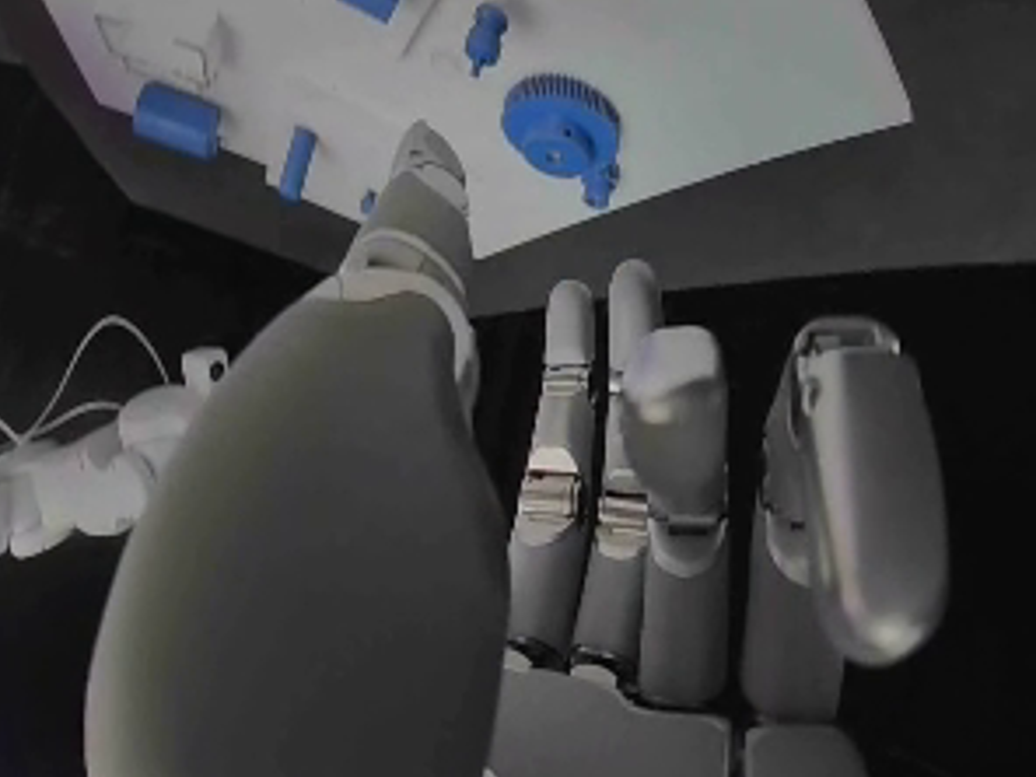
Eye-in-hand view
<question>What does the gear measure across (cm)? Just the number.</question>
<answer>5.7</answer>
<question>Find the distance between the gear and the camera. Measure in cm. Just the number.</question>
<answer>19.9</answer>
